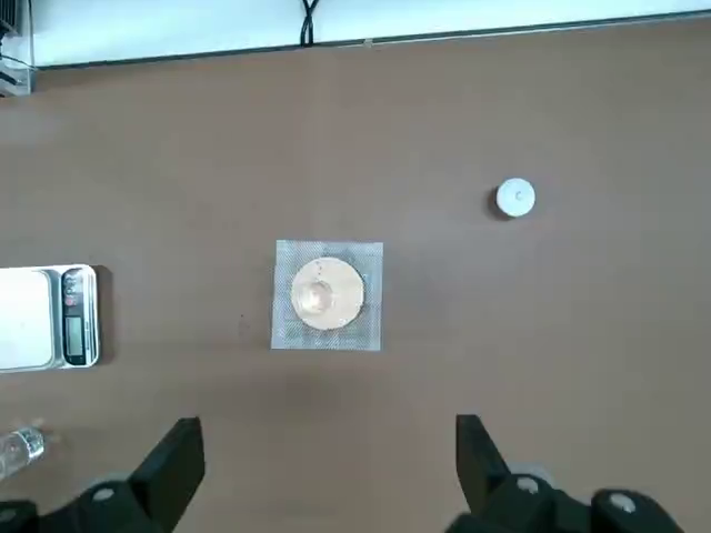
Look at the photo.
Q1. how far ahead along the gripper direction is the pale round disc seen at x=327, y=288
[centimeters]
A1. Estimated 33.5 centimeters.

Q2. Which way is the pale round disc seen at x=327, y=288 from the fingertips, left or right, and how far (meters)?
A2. My estimate is 0.027 meters left.

